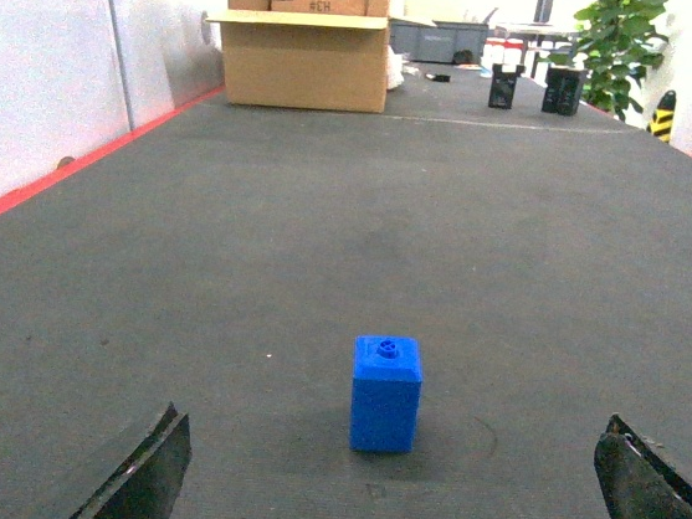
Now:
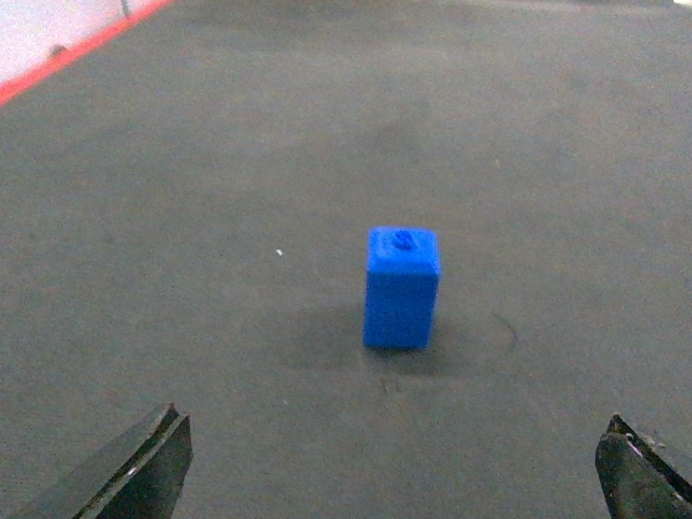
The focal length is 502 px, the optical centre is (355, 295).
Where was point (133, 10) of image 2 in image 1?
[138, 125]
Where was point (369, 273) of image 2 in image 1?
[356, 379]
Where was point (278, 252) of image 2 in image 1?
[269, 356]
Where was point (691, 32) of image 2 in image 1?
[643, 151]
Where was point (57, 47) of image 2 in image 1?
[65, 159]
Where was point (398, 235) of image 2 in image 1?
[382, 343]
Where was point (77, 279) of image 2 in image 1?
[71, 382]
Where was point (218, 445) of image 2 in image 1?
out of view
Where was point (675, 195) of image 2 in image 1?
[638, 300]
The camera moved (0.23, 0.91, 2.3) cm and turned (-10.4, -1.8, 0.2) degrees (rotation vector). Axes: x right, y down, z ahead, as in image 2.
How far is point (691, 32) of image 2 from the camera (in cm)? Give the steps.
Same point in image 1: (643, 151)
Lens distortion: small
Without the rotation = (643, 151) rotated by (10.4, 1.8, -0.2) degrees = (686, 40)
Shift in y = 40 − 32 = 8 px, too small to triangulate
Depth by eye ≈ 104.8 cm
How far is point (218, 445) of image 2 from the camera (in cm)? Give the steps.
Same point in image 1: out of view, so can't triangulate
Depth by eye ≈ 28.6 cm
